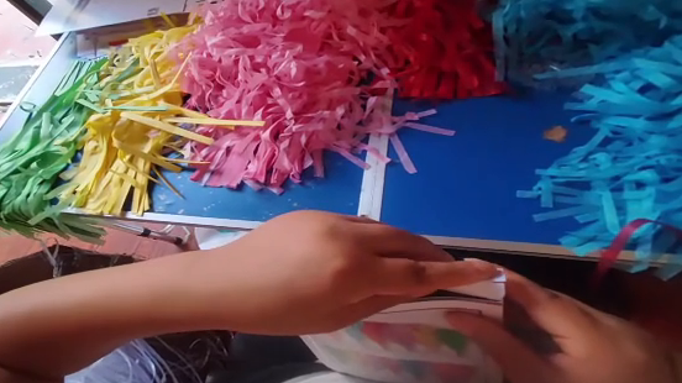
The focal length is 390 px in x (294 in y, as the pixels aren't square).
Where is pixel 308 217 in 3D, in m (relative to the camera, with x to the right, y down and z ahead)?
(-0.018, 0.018, 0.206)

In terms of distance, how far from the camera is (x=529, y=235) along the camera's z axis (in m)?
0.381

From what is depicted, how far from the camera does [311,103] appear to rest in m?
0.448

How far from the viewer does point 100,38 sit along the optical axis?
60.8cm

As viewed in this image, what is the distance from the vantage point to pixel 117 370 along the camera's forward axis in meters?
0.470

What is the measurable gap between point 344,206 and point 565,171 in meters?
0.215

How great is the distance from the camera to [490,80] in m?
0.452

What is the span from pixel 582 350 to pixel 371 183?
0.861 feet

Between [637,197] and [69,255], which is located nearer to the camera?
[637,197]

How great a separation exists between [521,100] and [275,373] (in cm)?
47.2

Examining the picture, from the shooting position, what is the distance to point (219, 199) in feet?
1.451

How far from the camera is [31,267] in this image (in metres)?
0.541

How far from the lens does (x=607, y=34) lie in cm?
42.2

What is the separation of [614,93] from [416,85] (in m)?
0.194

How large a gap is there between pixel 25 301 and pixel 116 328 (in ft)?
0.249

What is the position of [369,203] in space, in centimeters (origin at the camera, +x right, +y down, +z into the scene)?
(2.8, 1.7, 41.5)

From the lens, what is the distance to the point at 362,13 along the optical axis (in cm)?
45.8

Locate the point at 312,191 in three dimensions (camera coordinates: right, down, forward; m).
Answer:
(-0.032, -0.001, 0.433)

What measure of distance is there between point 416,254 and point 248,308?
0.093 m
